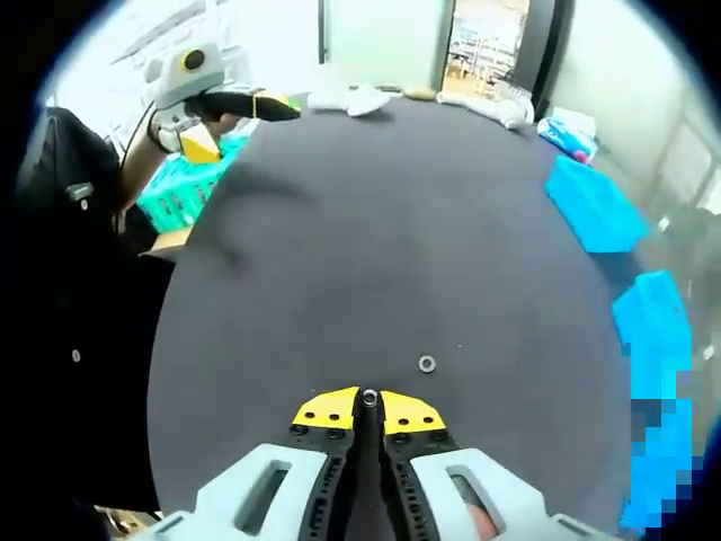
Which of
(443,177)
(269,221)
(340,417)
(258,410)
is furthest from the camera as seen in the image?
(443,177)

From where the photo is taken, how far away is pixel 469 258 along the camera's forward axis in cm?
17.2

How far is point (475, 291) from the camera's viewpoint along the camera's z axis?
0.157m

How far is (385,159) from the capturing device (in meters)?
0.238

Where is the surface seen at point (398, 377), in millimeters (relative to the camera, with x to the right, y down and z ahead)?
(15, 56, 127)

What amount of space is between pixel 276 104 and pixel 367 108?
0.174m

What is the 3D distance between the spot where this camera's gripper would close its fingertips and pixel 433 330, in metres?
0.038

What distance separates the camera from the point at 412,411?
0.278 ft

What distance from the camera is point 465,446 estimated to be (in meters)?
0.104

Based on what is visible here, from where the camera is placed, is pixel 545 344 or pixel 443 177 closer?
pixel 545 344

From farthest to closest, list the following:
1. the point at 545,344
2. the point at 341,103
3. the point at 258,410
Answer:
the point at 341,103 > the point at 545,344 > the point at 258,410

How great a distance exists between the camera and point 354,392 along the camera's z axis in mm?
97

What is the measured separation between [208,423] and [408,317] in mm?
148

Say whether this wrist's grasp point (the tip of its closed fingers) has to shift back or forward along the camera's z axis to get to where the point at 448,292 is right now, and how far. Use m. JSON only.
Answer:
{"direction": "forward", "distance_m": 0.028}

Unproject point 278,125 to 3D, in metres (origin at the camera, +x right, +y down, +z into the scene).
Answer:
(-0.146, -0.240, 0.300)

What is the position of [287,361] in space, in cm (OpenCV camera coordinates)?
(-5.0, 4.9, 12.9)

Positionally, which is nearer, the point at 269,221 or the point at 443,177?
the point at 269,221

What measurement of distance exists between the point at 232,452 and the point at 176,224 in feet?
5.341

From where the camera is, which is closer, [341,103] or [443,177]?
[443,177]

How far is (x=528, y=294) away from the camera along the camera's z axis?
0.157 m

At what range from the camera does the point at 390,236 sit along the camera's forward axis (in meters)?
0.180

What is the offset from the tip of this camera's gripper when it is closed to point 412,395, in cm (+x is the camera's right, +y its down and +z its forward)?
(1.2, 1.0, -0.6)

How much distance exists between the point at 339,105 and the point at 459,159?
21.1 centimetres

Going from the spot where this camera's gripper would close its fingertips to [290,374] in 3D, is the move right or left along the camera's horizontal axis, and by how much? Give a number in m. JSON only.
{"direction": "left", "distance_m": 0.059}

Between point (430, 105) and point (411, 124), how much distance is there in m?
0.133

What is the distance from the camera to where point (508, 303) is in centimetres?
15.2

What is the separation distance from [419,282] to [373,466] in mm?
119
